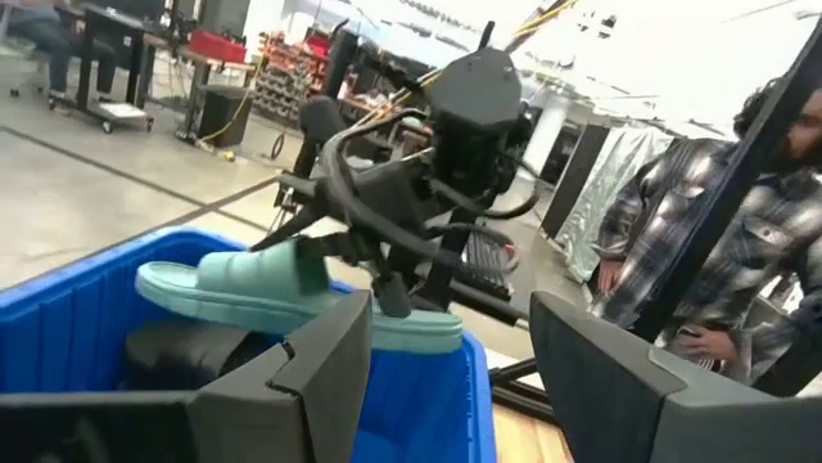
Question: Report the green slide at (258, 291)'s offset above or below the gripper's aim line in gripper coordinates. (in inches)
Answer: down: 4.1 in

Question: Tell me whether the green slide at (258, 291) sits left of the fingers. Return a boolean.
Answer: true

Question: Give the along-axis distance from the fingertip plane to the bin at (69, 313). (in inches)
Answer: roughly 9.4 in

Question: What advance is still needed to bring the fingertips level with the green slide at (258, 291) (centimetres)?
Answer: roughly 20.5 cm

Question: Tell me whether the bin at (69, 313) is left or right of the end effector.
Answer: left

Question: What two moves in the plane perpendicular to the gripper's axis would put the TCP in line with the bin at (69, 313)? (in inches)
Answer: left: 13.1 in, then down: 5.7 in

